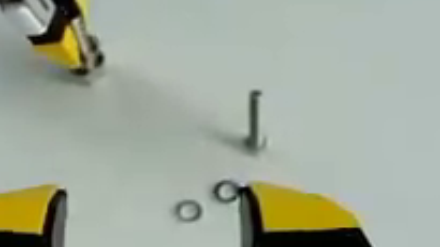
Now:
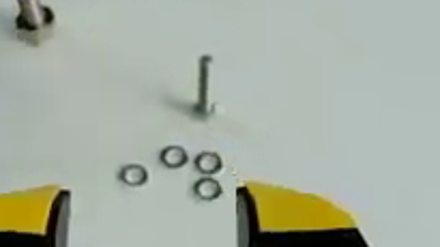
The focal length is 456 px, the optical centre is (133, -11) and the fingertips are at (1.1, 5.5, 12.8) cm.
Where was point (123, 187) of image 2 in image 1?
[177, 222]
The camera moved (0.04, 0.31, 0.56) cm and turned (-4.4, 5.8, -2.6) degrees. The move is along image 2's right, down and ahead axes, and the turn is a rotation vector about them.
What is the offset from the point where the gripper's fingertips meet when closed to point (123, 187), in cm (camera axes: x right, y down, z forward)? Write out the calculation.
Same point in image 1: (177, 222)
Lens distortion: too large to triangulate
Estimated depth ≈ 27.4 cm
Right of the camera ≈ -0.7 cm
Down from the camera ≈ 12.8 cm
Offset = (right, down, depth) − fingertips = (-0.7, 12.8, 27.4) − (1.1, 5.5, 12.8) = (-1.8, 7.3, 14.6) cm
Between the fingers? no
